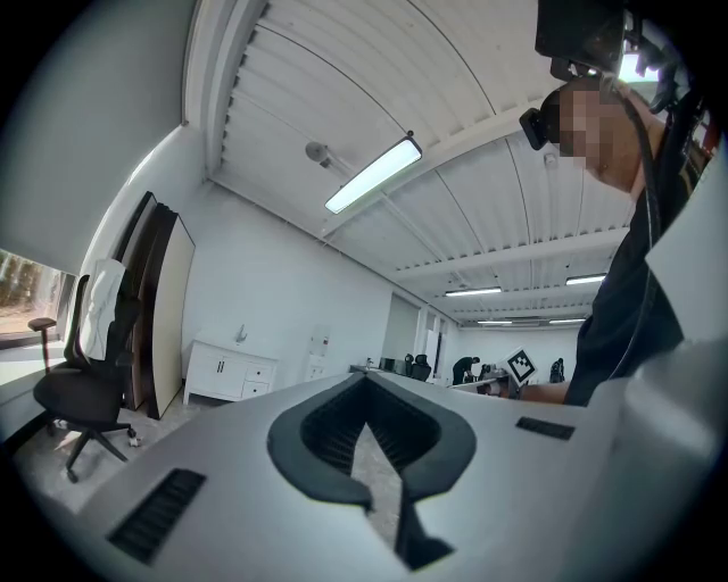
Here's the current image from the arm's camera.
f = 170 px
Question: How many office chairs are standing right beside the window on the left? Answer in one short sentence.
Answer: There is one office chair beside the window.

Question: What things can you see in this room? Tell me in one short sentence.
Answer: There is an office chair, a cabinet, tall panels leaning on the wall, ceiling lights, a window, a few people and part of a gripper.

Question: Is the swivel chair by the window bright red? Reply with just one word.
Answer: Black.

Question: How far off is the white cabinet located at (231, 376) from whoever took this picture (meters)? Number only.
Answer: 1.53

